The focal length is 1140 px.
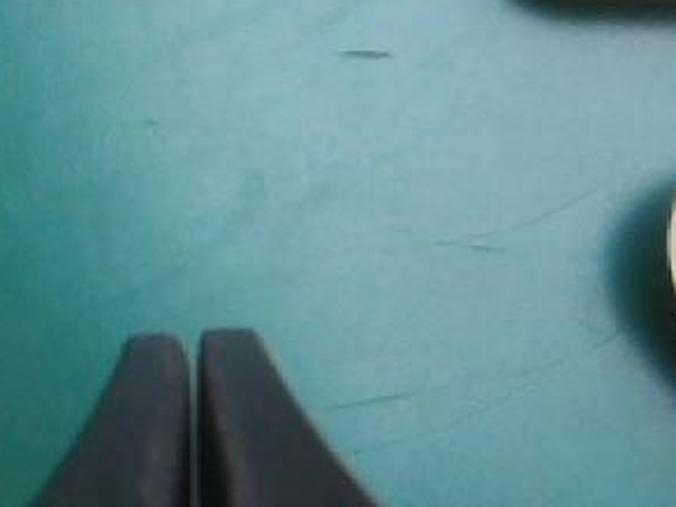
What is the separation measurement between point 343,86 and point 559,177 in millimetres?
42

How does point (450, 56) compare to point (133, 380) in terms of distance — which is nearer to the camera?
point (133, 380)

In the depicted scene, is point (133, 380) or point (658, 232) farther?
point (658, 232)

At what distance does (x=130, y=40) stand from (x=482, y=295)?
7.9 cm

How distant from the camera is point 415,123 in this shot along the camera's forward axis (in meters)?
0.213

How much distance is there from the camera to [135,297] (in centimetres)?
20.3

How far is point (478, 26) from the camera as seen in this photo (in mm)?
217

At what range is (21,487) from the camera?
7.76 inches

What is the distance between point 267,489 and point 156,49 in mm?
136

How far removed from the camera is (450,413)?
0.208 metres

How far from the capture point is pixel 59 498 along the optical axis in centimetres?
8.5

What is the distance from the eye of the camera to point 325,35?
0.699 ft

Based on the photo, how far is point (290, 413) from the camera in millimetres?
100

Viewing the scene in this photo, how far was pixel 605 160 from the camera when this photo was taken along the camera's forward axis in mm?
217

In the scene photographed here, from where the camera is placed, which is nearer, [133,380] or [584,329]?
[133,380]

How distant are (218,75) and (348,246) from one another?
0.039m

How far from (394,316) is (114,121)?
6.1cm

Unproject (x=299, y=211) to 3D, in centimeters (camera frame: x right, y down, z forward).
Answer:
(-0.7, -0.7, 20.9)

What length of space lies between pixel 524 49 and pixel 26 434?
114 mm

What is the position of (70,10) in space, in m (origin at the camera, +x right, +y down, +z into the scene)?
(-0.050, -0.045, 0.207)

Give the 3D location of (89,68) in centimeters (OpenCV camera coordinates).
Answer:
(-4.6, -3.4, 20.6)
